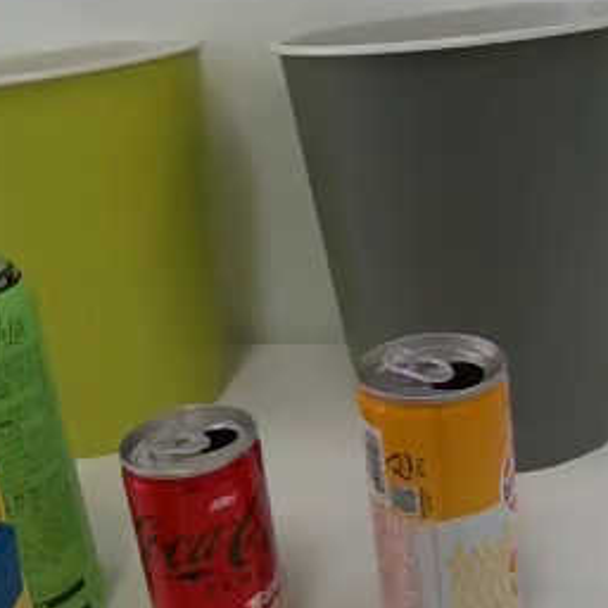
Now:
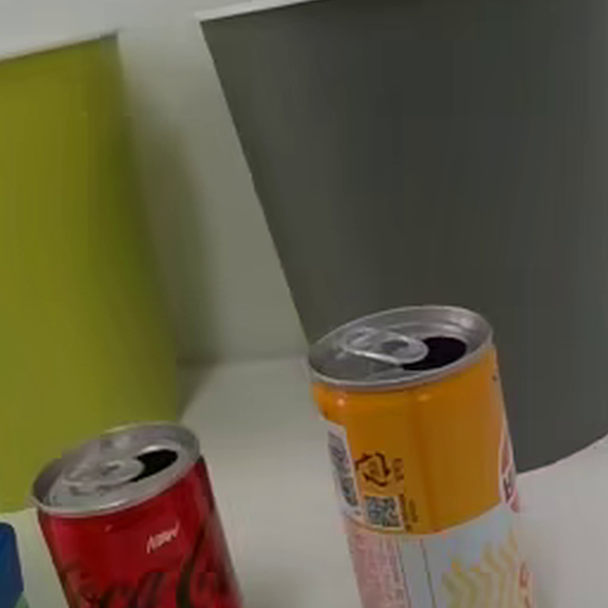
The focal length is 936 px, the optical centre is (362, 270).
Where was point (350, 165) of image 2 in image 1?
[400, 194]
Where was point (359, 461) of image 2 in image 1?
[390, 458]
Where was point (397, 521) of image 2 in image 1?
[415, 508]
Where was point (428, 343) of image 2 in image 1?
[454, 366]
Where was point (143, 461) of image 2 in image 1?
[210, 437]
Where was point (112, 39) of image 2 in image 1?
[196, 52]
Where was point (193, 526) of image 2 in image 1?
[247, 494]
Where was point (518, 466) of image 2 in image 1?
[517, 469]
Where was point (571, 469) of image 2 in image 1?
[567, 473]
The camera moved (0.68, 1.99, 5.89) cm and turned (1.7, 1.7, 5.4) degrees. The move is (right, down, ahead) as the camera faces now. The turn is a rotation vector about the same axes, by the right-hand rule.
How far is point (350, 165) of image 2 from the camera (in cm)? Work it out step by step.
Match in image 1: (400, 194)
Lens distortion: small
Corrected for the turn = (400, 194) rotated by (-1.7, -1.7, -5.4) degrees = (366, 220)
Disparity in y = 220 - 165 = 55 px
Pixels from centre = 220 - 270 = -50 px
Depth = (focal length * move down - pixels from centre * move ahead) / disparity = (936 * 1.99 - (-50) * 5.89) / 55 = (1862.64 - (-294.5)) / 55 = 2157.14 / 55 = 39.2 cm
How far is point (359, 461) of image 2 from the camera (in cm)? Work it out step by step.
Match in image 1: (390, 458)
Lens distortion: small
Corrected for the turn = (390, 458) rotated by (-1.7, -1.7, -5.4) degrees = (381, 485)
Disparity in y = 485 - 461 = 24 px
Pixels from centre = 485 - 270 = 215 px
Depth = (focal length * move down - pixels from centre * move ahead) / disparity = (936 * 1.99 - 215 * 5.89) / 24 = (1862.64 - 1266.35) / 24 = 596.29 / 24 = 24.8 cm
